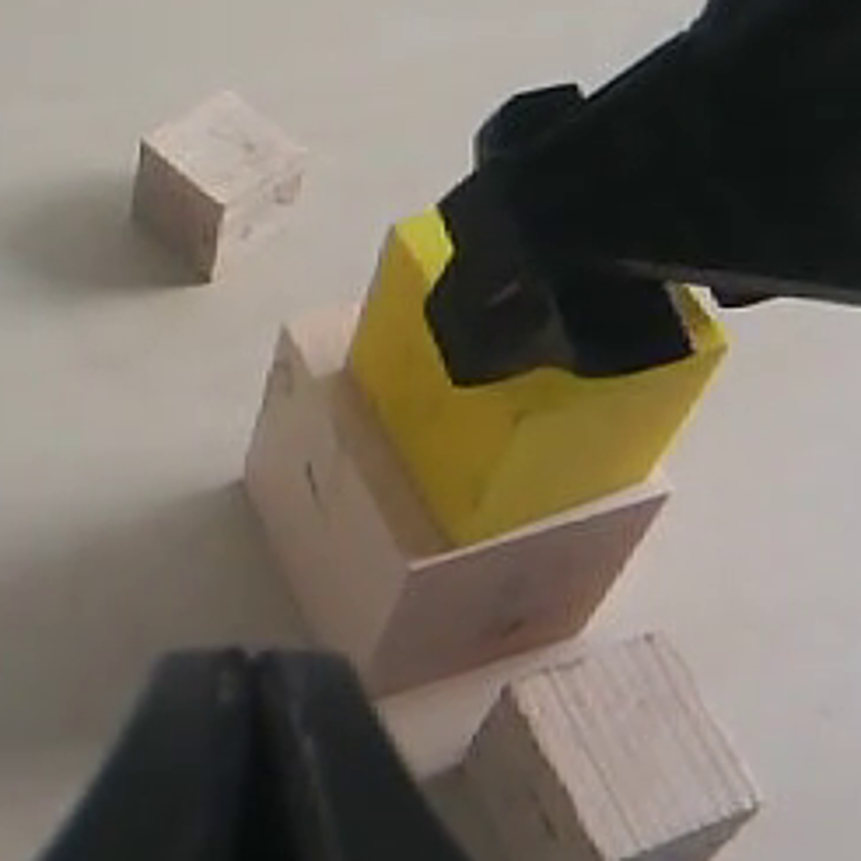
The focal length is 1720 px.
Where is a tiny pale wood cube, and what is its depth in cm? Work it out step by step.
Location: (222, 169)
Edge pixels: (162, 238), (265, 119)
Size in the image = sqrt((265 - 162)**2 + (238 - 119)**2) = 157 px
Physical size ~ 5.2 cm
Depth = focal length * physical size / size in the image = 1720 * 5.2 / 157 = 57.0 cm
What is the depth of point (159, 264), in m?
0.573
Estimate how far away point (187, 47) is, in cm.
64.2
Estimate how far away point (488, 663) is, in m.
0.495
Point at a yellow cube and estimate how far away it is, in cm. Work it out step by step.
Location: (509, 453)
Edge pixels: (351, 348), (669, 445)
Size in the image = sqrt((669 - 351)**2 + (445 - 348)**2) = 332 px
Physical size ~ 8.3 cm
Depth = focal length * physical size / size in the image = 1720 * 8.3 / 332 = 43.0 cm
